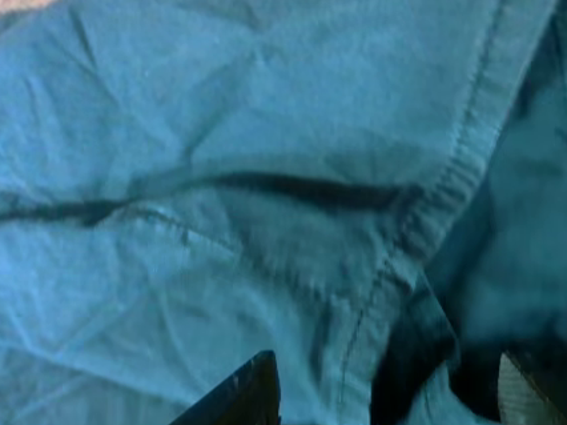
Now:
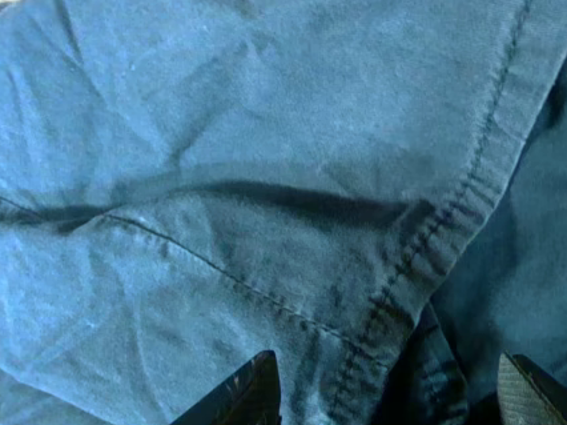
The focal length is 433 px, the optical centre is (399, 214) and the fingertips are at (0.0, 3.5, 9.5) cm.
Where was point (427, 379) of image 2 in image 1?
[421, 332]
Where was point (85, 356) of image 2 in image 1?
[117, 335]
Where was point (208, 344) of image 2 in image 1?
[233, 316]
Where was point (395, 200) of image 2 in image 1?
[389, 185]
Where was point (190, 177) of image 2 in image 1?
[202, 171]
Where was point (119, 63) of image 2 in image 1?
[133, 70]
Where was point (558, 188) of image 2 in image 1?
[524, 168]
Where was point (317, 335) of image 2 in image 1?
[329, 303]
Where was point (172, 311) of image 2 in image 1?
[196, 290]
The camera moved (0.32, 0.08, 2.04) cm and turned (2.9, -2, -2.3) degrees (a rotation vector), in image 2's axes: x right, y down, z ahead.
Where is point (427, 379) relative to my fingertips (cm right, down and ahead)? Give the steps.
Match in image 1: (421, 332)
Lens distortion: small
With the camera's turn undone = (421, 332) rotated by (-2.9, 2, 2.3) degrees = (431, 357)
Parallax in y = 357 − 379 = -22 px
Pixels from centre = 357 − 214 = 143 px
Depth = (focal length × move down − pixels from centre × move ahead) ÷ parallax = (433 × 0.08 − 143 × 2.04) ÷ (-22) = (34.64 − 291.72) ÷ (-22) = -257.08 ÷ (-22) = 11.7 cm
Right of the camera = (x − centre x) × depth ÷ focal length = (427 − 399) × 11.7 ÷ 433 = 0.8 cm
Down from the camera = (y − centre y) × depth ÷ focal length = (379 − 214) × 11.7 ÷ 433 = 4.5 cm
Offset = (right, down, depth) − fingertips = (0.8, 4.5, 11.7) − (0.0, 3.5, 9.5) = (0.8, 1.0, 2.2) cm
Between the fingers? no
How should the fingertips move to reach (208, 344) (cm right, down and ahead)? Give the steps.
Match in image 1: (233, 316)
Lens distortion: small
With the camera's turn undone = (233, 316) rotated by (-2.9, 2, 2.3) degrees = (244, 331)
Parallax in x = 244 − 208 = 36 px
Pixels from centre = 244 − 399 = -155 px
Depth = (focal length × move right − pixels from centre × move ahead) ÷ parallax = (433 × 0.32 − (-155) × 2.04) ÷ 36 = (138.56 − (-316.2)) ÷ 36 = 454.76 ÷ 36 = 12.6 cm
Right of the camera = (x − centre x) × depth ÷ focal length = (208 − 399) × 12.6 ÷ 433 = -5.6 cm
Down from the camera = (y − centre y) × depth ÷ focal length = (344 − 214) × 12.6 ÷ 433 = 3.8 cm
Offset = (right, down, depth) − fingertips = (-5.6, 3.8, 12.6) − (0.0, 3.5, 9.5) = (-5.6, 0.3, 3.1) cm
Between the fingers? no
